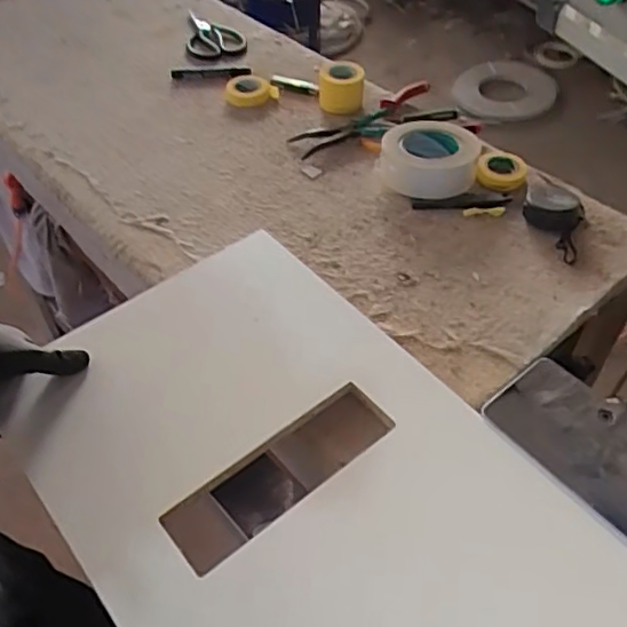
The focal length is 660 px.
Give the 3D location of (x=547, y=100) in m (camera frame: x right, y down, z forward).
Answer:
(0.856, -0.781, 2.423)

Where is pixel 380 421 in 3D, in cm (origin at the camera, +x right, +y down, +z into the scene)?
(6.2, 10.0, 61.5)

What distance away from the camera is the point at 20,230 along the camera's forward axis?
1.32 m

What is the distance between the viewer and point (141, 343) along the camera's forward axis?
66.4cm

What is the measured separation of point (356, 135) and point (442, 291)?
0.30m

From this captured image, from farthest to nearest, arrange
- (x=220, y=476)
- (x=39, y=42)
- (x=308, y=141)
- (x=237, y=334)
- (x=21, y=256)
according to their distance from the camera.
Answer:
(x=21, y=256) > (x=39, y=42) > (x=308, y=141) > (x=237, y=334) > (x=220, y=476)

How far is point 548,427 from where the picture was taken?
0.60 m

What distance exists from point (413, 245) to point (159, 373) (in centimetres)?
33.9

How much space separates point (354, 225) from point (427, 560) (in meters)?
0.41

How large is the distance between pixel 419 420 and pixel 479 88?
6.645ft

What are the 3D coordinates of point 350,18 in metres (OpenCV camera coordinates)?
(0.150, -1.188, 2.670)

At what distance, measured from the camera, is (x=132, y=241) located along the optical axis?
0.81 metres

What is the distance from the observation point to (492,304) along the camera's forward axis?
2.385 ft

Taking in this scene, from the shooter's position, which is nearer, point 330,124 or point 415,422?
point 415,422

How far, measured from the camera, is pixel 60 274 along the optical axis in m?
1.19

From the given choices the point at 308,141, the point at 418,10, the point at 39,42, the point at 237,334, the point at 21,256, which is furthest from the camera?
the point at 418,10

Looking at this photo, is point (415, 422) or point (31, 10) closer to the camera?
point (415, 422)

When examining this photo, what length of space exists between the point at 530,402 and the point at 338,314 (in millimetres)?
212

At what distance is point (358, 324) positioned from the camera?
695 mm

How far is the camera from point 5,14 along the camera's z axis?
1.16 metres

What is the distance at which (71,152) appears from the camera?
0.93 meters

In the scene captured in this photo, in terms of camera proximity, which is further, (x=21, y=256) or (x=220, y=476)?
(x=21, y=256)

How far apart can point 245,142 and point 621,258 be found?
1.686 ft
